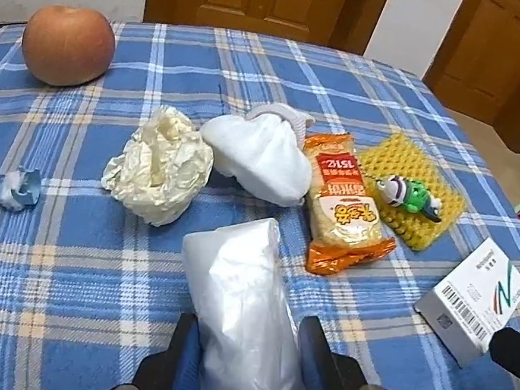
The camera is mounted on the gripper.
narrower than 8 cm, the white tissue @ (164,164)? (yes/no)
Answer: Yes.
Give the 3D distance separating the yellow cloth @ (395,156) and the orange cracker pack @ (342,212). Use cm. Leave out the unit.
Answer: 9.5
How far off is the orange cracker pack from whoever took this picture (cm)? Leave out the unit.
Answer: 19.2
The yellow cloth @ (395,156) and the white tissue @ (164,164): which one is nearer to the camera?
Answer: white tissue
